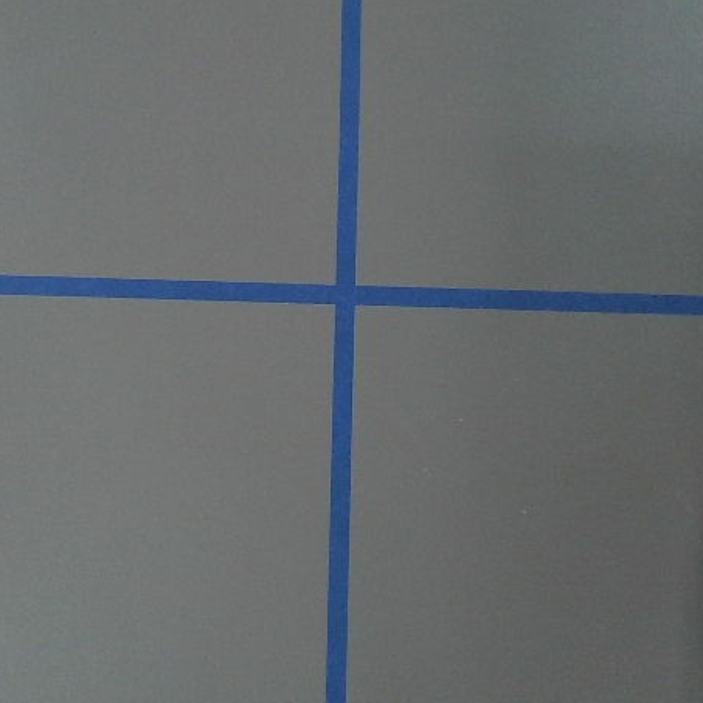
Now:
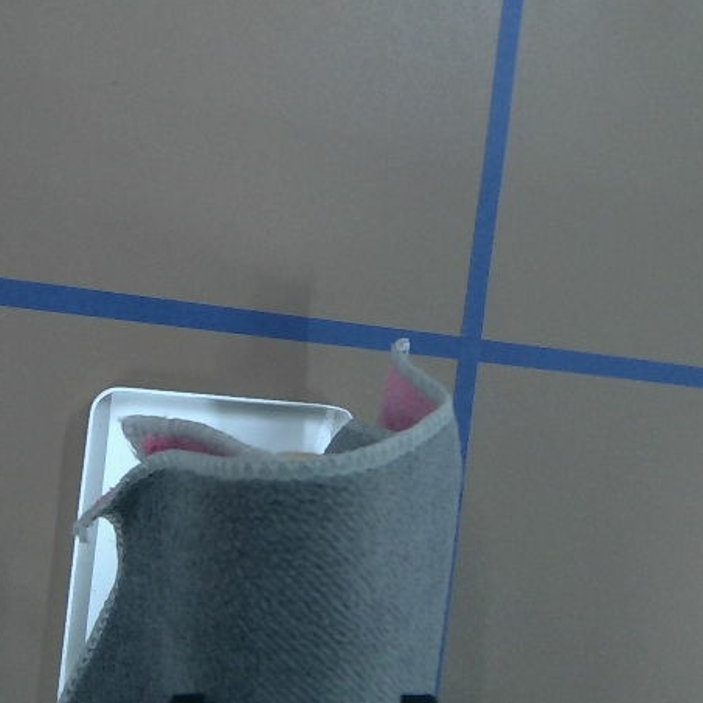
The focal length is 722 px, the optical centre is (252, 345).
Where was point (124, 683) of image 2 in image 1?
out of view
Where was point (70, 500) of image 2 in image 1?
out of view
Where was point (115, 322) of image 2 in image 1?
out of view
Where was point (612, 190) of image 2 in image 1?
out of view
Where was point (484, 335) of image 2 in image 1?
out of view
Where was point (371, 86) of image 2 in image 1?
out of view
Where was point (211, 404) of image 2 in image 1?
out of view
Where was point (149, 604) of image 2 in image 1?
out of view
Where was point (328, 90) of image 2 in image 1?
out of view
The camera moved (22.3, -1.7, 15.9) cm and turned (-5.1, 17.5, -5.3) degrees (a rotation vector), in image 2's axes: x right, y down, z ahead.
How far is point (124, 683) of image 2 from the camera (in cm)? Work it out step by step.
Same point in image 1: out of view, so can't triangulate
Estimated depth ≈ 19.3 cm
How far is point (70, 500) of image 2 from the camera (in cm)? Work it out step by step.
Same point in image 1: out of view, so can't triangulate
Estimated depth ≈ 27.0 cm
